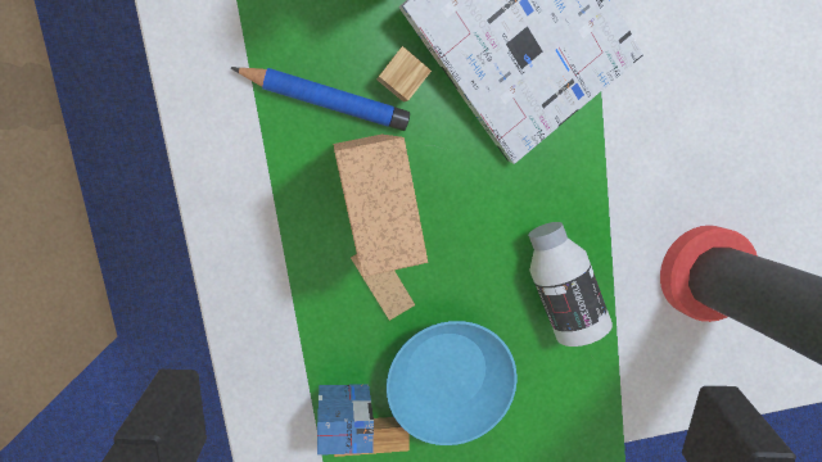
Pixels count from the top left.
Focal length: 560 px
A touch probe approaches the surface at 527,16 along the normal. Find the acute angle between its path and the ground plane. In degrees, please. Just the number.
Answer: 81
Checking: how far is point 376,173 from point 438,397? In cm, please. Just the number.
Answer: 26.6
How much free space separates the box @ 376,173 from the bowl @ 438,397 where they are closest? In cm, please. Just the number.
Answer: 8.6
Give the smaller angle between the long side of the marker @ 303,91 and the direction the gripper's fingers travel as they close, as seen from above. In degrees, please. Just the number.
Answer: 14
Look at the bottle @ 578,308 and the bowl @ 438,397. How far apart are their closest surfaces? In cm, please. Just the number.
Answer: 4.5
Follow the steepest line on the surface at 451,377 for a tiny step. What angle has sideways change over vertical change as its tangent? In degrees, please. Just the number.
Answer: 90
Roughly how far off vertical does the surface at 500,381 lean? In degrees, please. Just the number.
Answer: 37
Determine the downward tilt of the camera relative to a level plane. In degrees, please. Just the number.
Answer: 77
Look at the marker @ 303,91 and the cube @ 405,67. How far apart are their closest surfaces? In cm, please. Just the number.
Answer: 0.6
